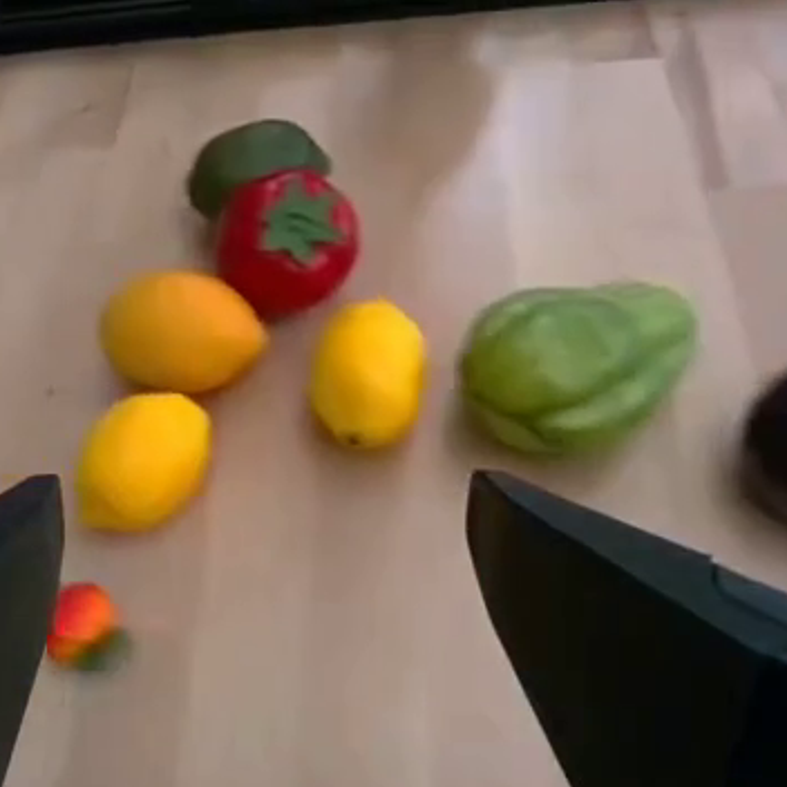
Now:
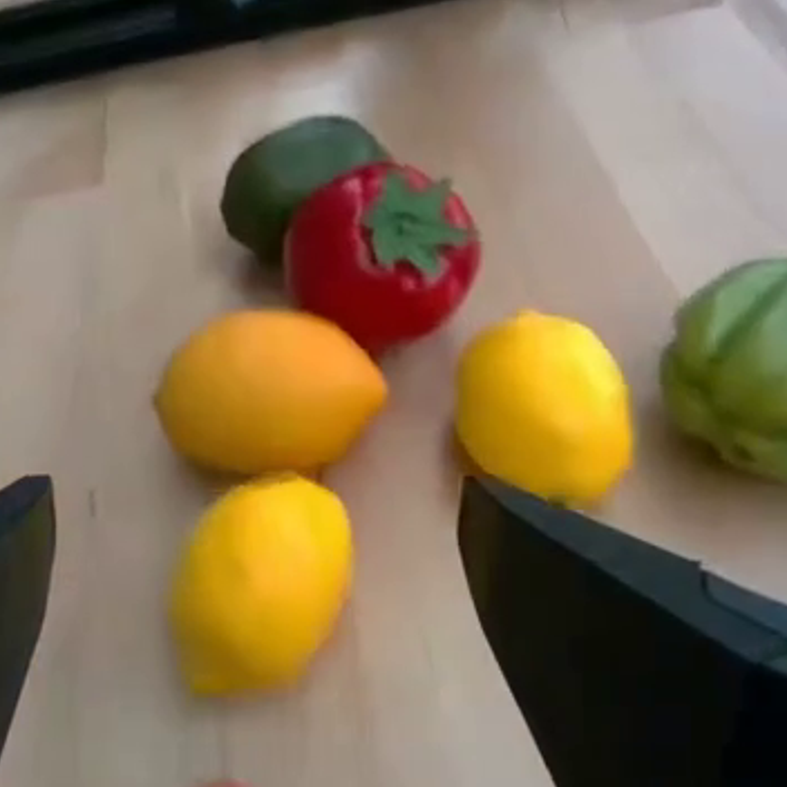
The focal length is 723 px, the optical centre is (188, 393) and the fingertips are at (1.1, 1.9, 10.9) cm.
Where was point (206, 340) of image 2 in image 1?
[138, 292]
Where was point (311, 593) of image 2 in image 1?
[169, 477]
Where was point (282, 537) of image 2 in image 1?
[155, 435]
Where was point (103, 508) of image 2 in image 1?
[57, 397]
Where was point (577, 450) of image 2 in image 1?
[373, 405]
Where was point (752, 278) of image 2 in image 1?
[519, 302]
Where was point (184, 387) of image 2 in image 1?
[117, 323]
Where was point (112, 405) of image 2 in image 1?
[78, 326]
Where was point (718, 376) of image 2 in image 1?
[475, 370]
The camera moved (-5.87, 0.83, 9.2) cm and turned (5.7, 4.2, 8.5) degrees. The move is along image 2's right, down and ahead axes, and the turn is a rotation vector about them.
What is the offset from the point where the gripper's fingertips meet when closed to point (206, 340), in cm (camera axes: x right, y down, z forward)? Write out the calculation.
Match in image 1: (138, 292)
Lens distortion: small
Without the rotation = (138, 292) rotated by (-5.7, -4.2, -8.5) degrees = (76, 376)
Disparity in x = 76 − 206 = -130 px
Pixels from centre = 76 − 188 = -112 px
Depth = (focal length × move right − pixels from centre × move ahead) ÷ disparity = (723 × (-5.87) − (-112) × 9.2) ÷ (-130) = (-4244.01 − (-1030.4)) ÷ (-130) = -3213.61 ÷ (-130) = 24.7 cm
Right of the camera = (x − centre x) × depth ÷ focal length = (206 − 188) × 24.7 ÷ 723 = 0.6 cm
Down from the camera = (y − centre y) × depth ÷ focal length = (340 − 393) × 24.7 ÷ 723 = -1.8 cm
From the fingertips = (right, down, depth) − fingertips = (0.6, -1.8, 24.7) − (1.1, 1.9, 10.9) = (-0.5, -3.7, 13.8) cm
Between the fingers? no
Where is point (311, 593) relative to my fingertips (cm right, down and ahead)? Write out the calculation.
Match in image 1: (169, 477)
Lens distortion: small
Without the rotation = (169, 477) rotated by (-5.7, -4.2, -8.5) degrees = (133, 557)
Disparity in x = 133 − 311 = -178 px
Pixels from centre = 133 − 188 = -55 px
Depth = (focal length × move right − pixels from centre × move ahead) ÷ disparity = (723 × (-5.87) − (-55) × 9.2) ÷ (-178) = (-4244.01 − (-506)) ÷ (-178) = -3738.01 ÷ (-178) = 21.0 cm
Right of the camera = (x − centre x) × depth ÷ focal length = (311 − 188) × 21.0 ÷ 723 = 3.6 cm
Down from the camera = (y − centre y) × depth ÷ focal length = (593 − 393) × 21.0 ÷ 723 = 5.8 cm
From the fingertips = (right, down, depth) − fingertips = (3.6, 5.8, 21.0) − (1.1, 1.9, 10.9) = (2.5, 3.9, 10.1) cm
Between the fingers? no
